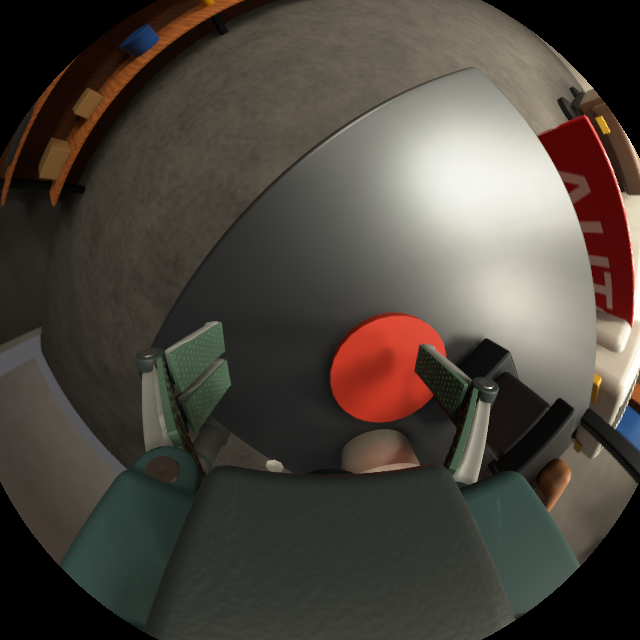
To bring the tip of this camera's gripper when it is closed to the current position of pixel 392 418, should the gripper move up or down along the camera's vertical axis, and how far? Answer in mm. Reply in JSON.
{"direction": "down", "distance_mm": 85}

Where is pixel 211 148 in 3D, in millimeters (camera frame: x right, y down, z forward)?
(-644, -1018, 881)

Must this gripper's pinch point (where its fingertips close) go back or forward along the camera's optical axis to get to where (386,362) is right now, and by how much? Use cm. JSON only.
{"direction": "forward", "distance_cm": 3.5}

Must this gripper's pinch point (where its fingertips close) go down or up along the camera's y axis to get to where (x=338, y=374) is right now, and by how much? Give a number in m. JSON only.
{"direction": "down", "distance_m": 0.023}

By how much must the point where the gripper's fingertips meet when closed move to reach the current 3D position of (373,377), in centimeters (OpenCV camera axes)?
(5.4, 2.7, 3.9)

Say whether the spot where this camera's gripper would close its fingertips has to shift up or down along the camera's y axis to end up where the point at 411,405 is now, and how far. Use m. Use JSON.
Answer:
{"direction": "down", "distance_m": 0.068}

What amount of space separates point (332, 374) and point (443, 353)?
0.122 metres

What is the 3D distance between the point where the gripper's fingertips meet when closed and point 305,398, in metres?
0.089

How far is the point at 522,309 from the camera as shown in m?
0.201

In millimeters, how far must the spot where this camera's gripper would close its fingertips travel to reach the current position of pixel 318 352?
48

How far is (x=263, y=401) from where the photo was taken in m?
0.241

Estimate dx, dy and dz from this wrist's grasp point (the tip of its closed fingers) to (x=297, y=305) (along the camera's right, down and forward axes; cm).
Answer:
(-2.3, -4.6, 3.6)

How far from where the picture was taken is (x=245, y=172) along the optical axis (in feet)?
3.068

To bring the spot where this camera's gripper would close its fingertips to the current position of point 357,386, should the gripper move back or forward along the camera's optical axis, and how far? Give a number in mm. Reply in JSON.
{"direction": "forward", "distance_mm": 43}

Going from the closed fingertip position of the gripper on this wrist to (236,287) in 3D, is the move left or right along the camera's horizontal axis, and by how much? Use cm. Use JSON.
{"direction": "left", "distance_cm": 8.5}

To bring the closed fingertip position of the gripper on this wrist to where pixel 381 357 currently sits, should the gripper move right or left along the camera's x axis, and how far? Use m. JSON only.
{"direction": "right", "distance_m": 0.060}

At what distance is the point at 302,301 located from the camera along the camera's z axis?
0.207 meters

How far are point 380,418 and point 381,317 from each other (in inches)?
4.78

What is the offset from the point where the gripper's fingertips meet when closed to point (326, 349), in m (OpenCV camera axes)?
(0.005, -0.001, 0.047)

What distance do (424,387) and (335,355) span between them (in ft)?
0.362
